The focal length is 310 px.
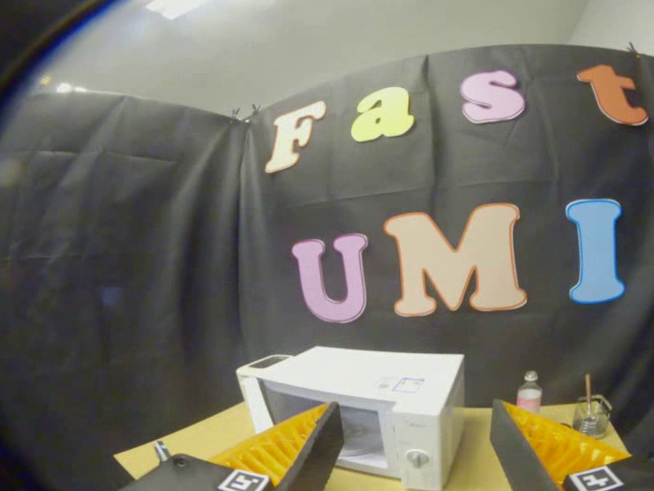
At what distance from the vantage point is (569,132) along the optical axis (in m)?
0.563

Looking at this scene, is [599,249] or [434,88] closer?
[599,249]

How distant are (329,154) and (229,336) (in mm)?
887

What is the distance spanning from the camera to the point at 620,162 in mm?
473

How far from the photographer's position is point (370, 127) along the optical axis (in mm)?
922

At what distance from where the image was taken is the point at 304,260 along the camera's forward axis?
3.365ft

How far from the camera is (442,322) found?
0.734m

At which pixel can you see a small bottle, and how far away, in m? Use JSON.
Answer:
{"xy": [530, 393], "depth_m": 0.465}

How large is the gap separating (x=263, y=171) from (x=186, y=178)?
328mm

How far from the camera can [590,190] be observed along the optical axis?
1.733 ft

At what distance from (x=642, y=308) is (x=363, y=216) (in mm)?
853

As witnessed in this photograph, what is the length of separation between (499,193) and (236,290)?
1.060m

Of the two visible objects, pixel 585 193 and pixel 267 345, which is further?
pixel 267 345

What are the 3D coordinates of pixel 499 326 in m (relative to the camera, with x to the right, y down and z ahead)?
(0.430, 0.231, 0.643)

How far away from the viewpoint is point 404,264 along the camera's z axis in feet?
2.640

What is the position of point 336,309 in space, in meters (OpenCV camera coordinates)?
(0.025, 0.229, 0.939)

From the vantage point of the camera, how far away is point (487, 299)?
664 mm

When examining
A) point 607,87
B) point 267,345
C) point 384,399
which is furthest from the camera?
point 267,345
